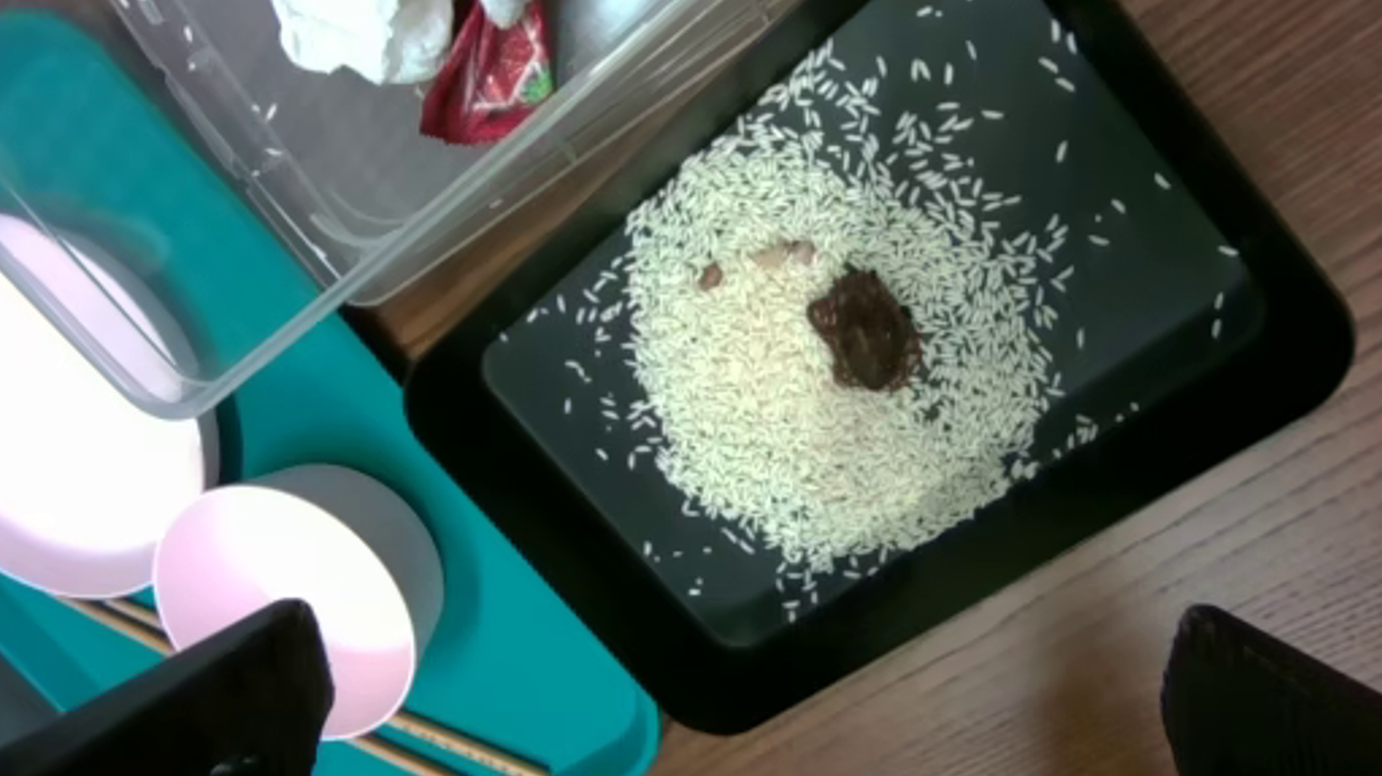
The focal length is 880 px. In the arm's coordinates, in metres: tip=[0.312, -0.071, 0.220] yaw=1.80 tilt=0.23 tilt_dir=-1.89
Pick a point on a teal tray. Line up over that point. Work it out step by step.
Teal tray: pixel (523, 682)
Spot straight below the gripper: (870, 234)
Gap right in the picture ≈ -0.149 m
Gap up in the picture ≈ -0.216 m
Picture right, in the arm's axes = (cos(yaw), sin(yaw)) = (cos(1.80), sin(1.80)) = (-0.227, 0.974)
Picture up, in the arm's axes = (-sin(yaw), cos(yaw)) = (-0.974, -0.227)
Move = gap right × picture right + gap up × picture up = -0.149 × (-0.227, 0.974) + (-0.216) × (-0.974, -0.227) = (0.244, -0.096) m
Target = tip + move = (0.312, -0.071) + (0.244, -0.096) = (0.556, -0.167) m
Distance to move = √(0.244² + (-0.096)²) = 0.262 m
Lined up before moving (within 0.02 m)? 0.262 ≥ 0.02, so no
